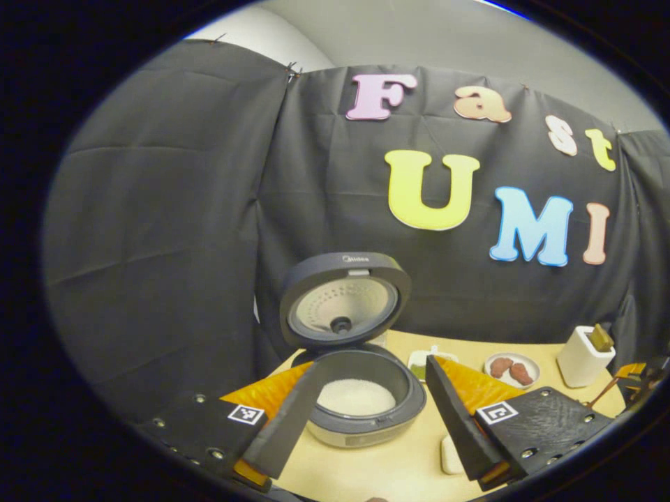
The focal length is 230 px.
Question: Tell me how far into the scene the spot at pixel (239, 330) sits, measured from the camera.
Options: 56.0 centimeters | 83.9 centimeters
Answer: 83.9 centimeters

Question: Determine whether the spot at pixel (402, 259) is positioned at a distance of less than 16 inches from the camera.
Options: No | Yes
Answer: No

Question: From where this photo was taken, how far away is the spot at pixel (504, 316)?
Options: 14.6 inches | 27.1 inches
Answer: 27.1 inches

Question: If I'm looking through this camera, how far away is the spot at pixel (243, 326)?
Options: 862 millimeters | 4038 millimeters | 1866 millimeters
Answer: 862 millimeters

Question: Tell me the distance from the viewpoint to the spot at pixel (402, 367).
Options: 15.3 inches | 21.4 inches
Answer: 15.3 inches

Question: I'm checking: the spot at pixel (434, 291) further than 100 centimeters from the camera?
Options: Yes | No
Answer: No

